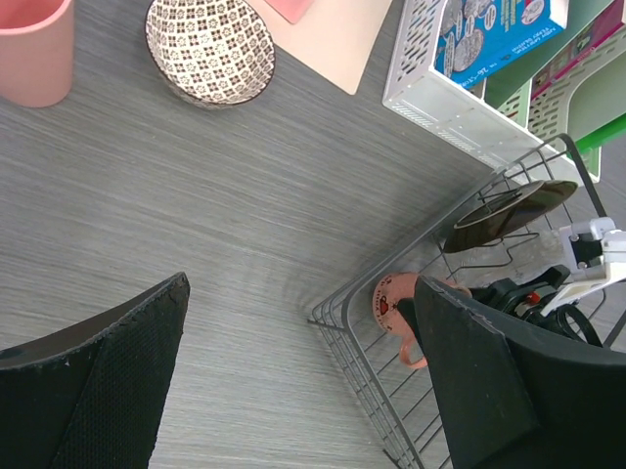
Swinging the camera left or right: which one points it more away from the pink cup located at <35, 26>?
right
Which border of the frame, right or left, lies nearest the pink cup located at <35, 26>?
left
